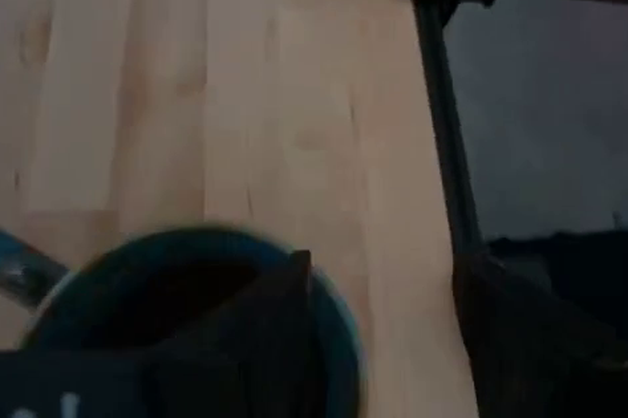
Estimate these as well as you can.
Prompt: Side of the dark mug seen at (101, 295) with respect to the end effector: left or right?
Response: left

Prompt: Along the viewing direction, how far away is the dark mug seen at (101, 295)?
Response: 13.5 cm

